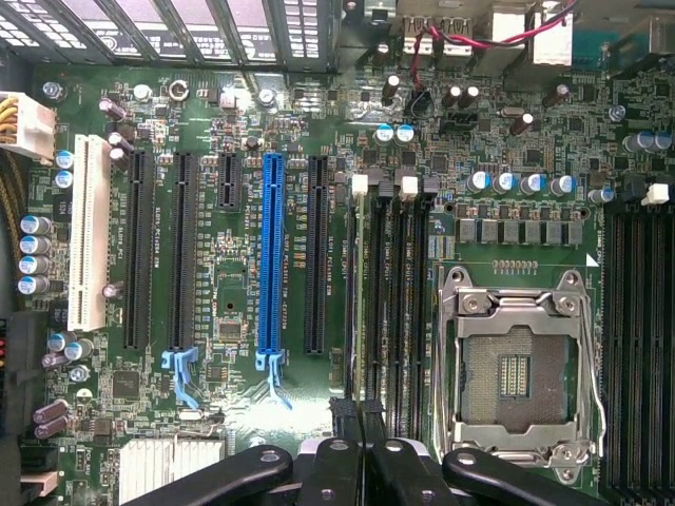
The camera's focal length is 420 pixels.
Find the CPU socket and give the pixel.
=> (516, 364)
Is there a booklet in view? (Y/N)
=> N.
please estimate depth for the point at (355, 141)
Use inches.
=> 7.8 in.
i need the depth for the point at (84, 264)
Use inches.
=> 7.1 in.
